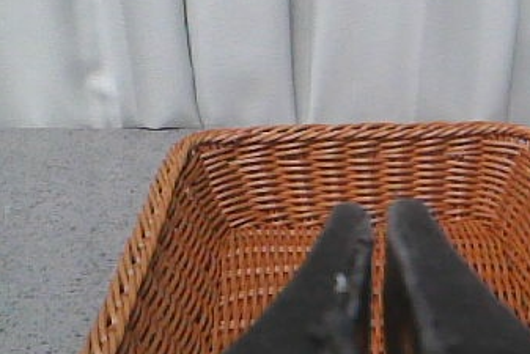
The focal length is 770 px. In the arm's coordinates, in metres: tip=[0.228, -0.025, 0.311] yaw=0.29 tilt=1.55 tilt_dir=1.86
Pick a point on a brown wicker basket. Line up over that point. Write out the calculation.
Brown wicker basket: pixel (241, 200)
Spot straight below the gripper: below the picture
Offset right in the picture: about -0.069 m
Offset up in the picture: about 0.334 m
Picture right, in the arm's axes = (cos(yaw), sin(yaw)) = (cos(0.29), sin(0.29)) = (0.958, 0.286)
Picture up, in the arm's axes = (-sin(yaw), cos(yaw)) = (-0.286, 0.958)
Move = offset right * picture right + offset up * picture up = -0.069 * (0.958, 0.286) + 0.334 * (-0.286, 0.958) = (-0.162, 0.300) m
Goal = tip + move = (0.228, -0.025) + (-0.162, 0.300) = (0.066, 0.275) m
Length of the move = sqrt((-0.162)^2 + 0.300^2) = 0.341 m
Lined up before moving (within 0.02 m)? 0.341 >= 0.02, so no
